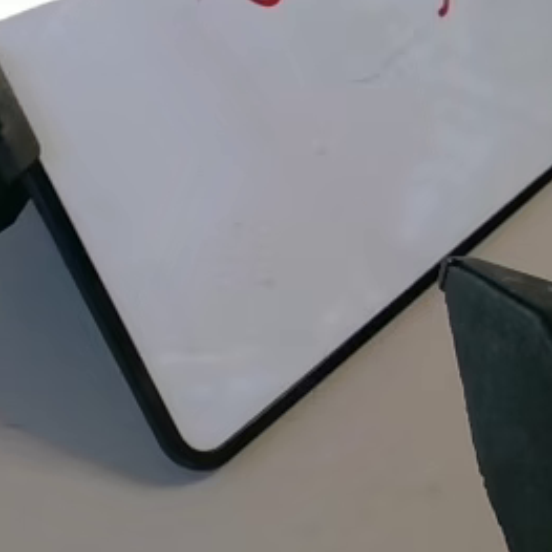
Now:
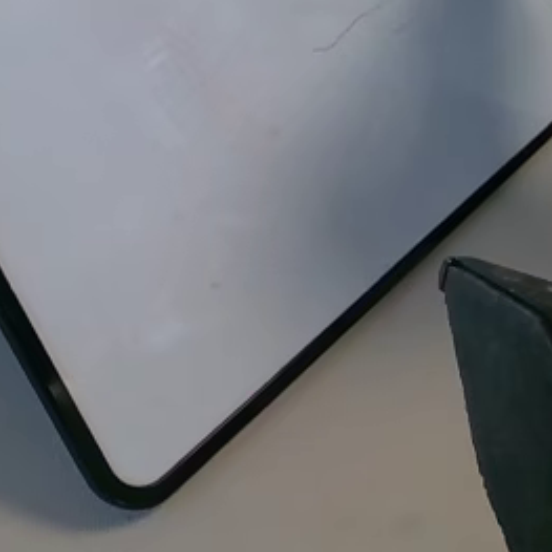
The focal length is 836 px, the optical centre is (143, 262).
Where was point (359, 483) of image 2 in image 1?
[392, 458]
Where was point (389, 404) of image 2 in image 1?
[419, 392]
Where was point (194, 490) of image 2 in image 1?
[248, 458]
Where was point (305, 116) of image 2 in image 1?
[348, 139]
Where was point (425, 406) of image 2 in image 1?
[451, 394]
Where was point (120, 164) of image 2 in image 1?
[190, 179]
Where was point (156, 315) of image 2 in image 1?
[218, 307]
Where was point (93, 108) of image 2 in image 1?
[168, 131]
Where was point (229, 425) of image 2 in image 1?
[279, 403]
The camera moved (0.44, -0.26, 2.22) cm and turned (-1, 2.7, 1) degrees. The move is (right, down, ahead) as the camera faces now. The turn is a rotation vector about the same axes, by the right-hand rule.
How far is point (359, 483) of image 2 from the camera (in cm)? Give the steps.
Same point in image 1: (392, 458)
Lens distortion: small
Corrected for the turn = (392, 458) rotated by (1, -2.7, -1) degrees = (352, 436)
Disparity in y = 436 − 483 = -47 px
Pixels from centre = 436 − 262 = 174 px
Depth = (focal length × move down − pixels from centre × move ahead) / disparity = (836 × (-0.26) − 174 × 2.22) / (-47) = (-217.36 − 386.28) / (-47) = -603.64 / (-47) = 12.8 cm
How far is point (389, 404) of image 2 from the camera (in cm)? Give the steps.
Same point in image 1: (419, 392)
Lens distortion: small
Corrected for the turn = (419, 392) rotated by (1, -2.7, -1) degrees = (377, 371)
Disparity in y = 371 − 404 = -33 px
Pixels from centre = 371 − 262 = 109 px
Depth = (focal length × move down − pixels from centre × move ahead) / disparity = (836 × (-0.26) − 109 × 2.22) / (-33) = (-217.36 − 241.98) / (-33) = -459.34 / (-33) = 13.9 cm
